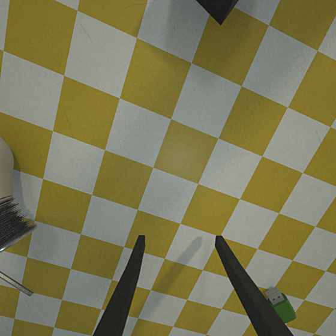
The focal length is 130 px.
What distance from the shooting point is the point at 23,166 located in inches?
3.93

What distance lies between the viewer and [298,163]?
4.14 inches

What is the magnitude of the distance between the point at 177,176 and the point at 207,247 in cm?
7.1

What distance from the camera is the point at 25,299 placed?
0.13 m

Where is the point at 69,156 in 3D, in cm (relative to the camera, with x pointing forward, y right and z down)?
(9.9, -7.2, -0.9)

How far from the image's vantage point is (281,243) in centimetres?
12.0

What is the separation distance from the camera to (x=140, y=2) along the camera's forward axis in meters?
0.08

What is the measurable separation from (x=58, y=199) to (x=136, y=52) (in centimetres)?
12.1

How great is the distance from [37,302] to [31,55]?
0.21 metres

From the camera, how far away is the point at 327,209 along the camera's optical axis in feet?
0.38

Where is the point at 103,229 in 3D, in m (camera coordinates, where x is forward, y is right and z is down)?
(0.112, -0.054, 0.051)

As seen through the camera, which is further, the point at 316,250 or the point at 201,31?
the point at 316,250

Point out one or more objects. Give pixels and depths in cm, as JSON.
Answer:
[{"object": "plug", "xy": [281, 304], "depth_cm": 12.4}]

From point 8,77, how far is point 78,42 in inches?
2.03

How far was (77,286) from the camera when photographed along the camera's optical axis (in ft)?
0.41

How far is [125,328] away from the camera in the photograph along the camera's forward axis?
0.14m

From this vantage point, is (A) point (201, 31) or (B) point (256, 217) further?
(B) point (256, 217)
